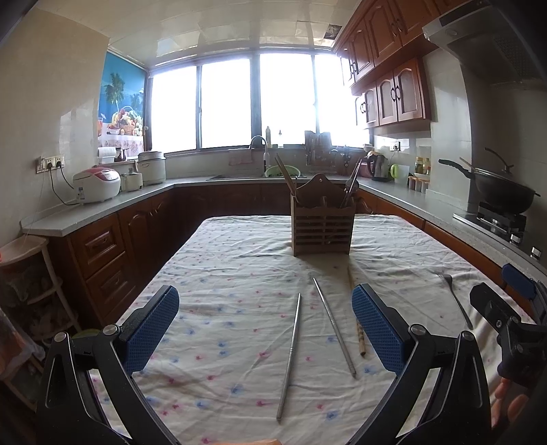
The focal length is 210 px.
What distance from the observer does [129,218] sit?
3.511 ft

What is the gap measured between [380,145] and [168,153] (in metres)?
2.403

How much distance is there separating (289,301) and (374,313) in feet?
0.865

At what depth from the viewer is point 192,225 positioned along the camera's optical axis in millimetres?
1727

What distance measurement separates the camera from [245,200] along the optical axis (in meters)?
1.636

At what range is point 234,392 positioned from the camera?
174mm

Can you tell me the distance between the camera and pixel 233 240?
0.589 m

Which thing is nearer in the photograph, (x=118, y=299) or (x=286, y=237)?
(x=286, y=237)

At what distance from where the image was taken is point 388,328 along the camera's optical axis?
0.222ft

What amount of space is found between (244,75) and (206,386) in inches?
102.56

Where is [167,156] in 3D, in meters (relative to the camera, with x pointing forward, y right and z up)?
(2.148, -1.096, 0.771)

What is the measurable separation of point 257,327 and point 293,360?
0.078 meters

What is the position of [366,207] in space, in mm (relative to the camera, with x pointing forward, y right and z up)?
(1268, 676, 114)

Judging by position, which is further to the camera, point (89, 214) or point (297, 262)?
point (89, 214)

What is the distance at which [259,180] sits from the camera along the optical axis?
1579 millimetres

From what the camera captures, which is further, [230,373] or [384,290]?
[384,290]

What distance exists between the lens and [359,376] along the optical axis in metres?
0.180

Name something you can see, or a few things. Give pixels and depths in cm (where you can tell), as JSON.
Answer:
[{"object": "holder", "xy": [321, 228], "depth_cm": 47.1}, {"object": "fork", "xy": [456, 301]}, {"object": "table", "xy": [219, 260], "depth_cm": 47.6}]
